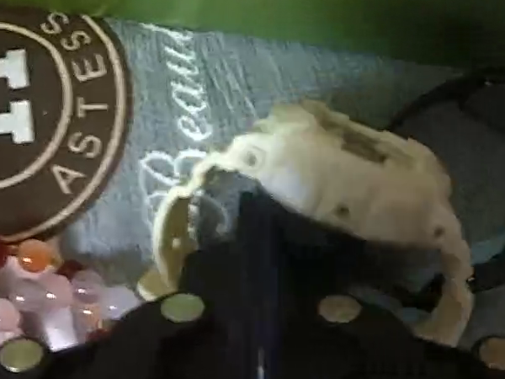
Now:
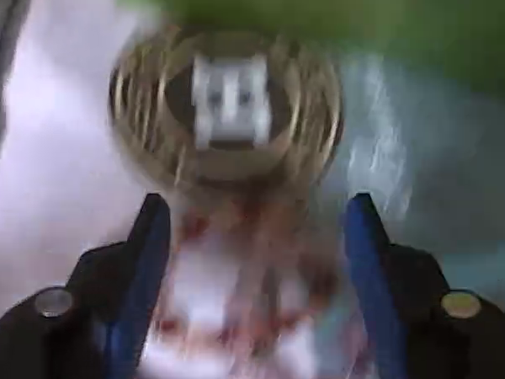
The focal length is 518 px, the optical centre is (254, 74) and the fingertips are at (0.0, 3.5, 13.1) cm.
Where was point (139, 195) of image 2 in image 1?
out of view
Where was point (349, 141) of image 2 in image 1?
[142, 133]
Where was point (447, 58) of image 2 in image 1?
[289, 11]
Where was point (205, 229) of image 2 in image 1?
out of view
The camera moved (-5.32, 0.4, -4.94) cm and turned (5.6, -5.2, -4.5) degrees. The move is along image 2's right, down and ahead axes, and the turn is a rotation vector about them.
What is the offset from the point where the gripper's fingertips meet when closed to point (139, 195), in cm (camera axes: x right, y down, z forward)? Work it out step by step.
In image 1: out of view, so can't triangulate
Depth by eye: about 15.6 cm
Right of the camera: about -3.6 cm
Down from the camera: about 3.8 cm
From the fingertips = (right, down, depth) - fingertips = (-3.6, 3.8, 15.6) - (0.0, 3.5, 13.1) = (-3.6, 0.3, 2.5) cm
Is that point where the fingertips would close? no
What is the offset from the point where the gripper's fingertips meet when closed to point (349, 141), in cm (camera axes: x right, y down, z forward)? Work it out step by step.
In image 1: (142, 133)
Lens distortion: small
With the camera's turn undone = (142, 133) rotated by (-5.6, 5.2, 4.5) degrees = (183, 176)
Disparity in x = 183 - 349 = -166 px
Pixels from centre = 183 - 254 = -71 px
Depth = (focal length * move right - pixels from centre * move ahead) / disparity = (518 * (-5.32) - (-71) * (-4.94)) / (-166) = (-2755.76 - 350.74) / (-166) = -3106.5 / (-166) = 18.7 cm
Right of the camera = (x - centre x) * depth / focal length = (349 - 254) * 18.7 / 518 = 3.4 cm
Down from the camera = (y - centre y) * depth / focal length = (141 - 74) * 18.7 / 518 = 2.4 cm
From the fingertips = (right, down, depth) - fingertips = (3.4, 2.4, 18.7) - (0.0, 3.5, 13.1) = (3.4, -1.1, 5.6) cm
Is that point where the fingertips would close? no
